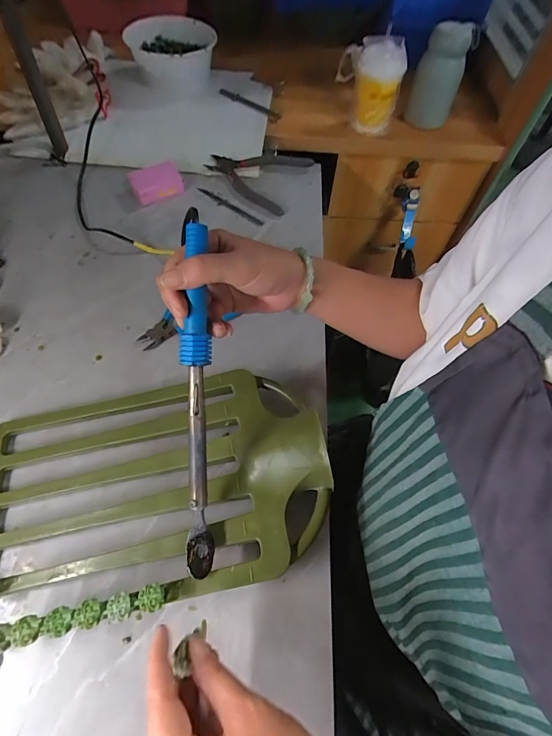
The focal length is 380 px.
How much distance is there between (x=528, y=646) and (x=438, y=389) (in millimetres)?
152

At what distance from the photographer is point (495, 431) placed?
0.225 m

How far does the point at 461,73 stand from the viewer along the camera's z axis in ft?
2.089

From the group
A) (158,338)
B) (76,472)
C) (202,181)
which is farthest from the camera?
(202,181)

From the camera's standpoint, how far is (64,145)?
68.7cm

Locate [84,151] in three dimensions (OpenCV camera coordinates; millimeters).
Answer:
(-339, -384, 670)

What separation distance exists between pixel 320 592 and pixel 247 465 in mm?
131

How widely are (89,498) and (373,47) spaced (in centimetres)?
75.7

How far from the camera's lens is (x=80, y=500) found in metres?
0.376

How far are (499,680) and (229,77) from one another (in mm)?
1033

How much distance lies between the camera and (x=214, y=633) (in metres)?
0.325

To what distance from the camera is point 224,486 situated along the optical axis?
1.158 feet

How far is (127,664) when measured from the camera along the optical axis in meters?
0.315

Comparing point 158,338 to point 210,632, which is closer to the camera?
point 210,632

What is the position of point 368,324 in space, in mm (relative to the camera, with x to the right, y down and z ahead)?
(98, -46, 400)

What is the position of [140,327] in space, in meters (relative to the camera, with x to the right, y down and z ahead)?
(-0.173, -0.052, 0.483)

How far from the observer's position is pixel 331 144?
2.373ft

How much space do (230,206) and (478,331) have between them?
1.563 feet

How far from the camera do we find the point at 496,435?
0.734 feet

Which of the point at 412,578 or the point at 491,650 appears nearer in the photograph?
the point at 491,650

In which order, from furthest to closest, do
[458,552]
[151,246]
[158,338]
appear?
[151,246]
[158,338]
[458,552]

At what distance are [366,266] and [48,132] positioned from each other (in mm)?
729

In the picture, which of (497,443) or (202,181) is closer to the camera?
(497,443)
